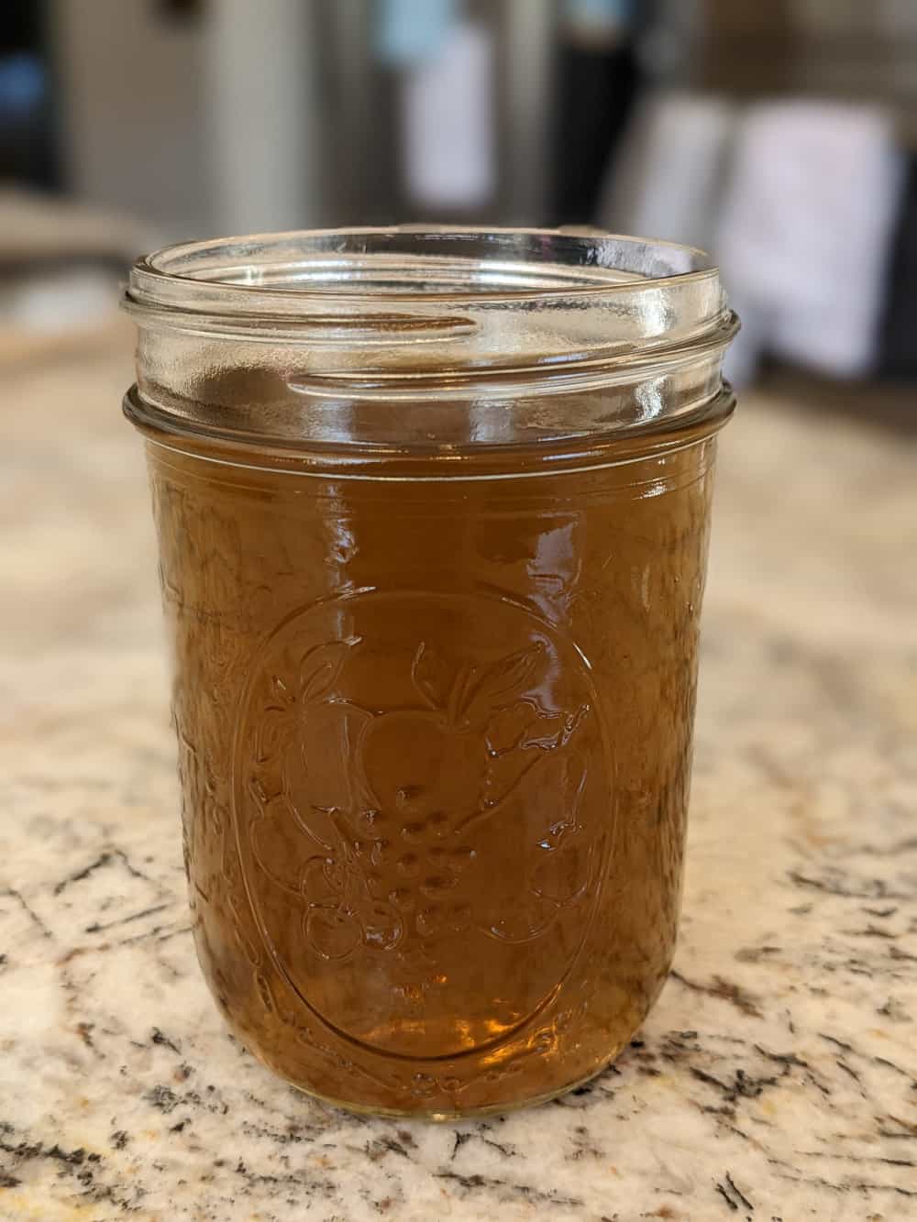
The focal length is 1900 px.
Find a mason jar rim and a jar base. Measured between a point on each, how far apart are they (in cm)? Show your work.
Mason jar rim: pixel (410, 269), depth: about 25.1 cm
Jar base: pixel (439, 1112), depth: about 21.9 cm
Difference in the image plane: about 10.3 cm
Depth difference = 25.1 - 21.9 = 3.2 cm
Straight-line distance = sqrt(difference in the image plane^2 + depth difference^2) = sqrt(10.3^2 + 3.2^2) = 10.8 cm
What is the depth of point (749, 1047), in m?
0.23
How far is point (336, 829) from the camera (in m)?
0.21
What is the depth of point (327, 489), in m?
0.20
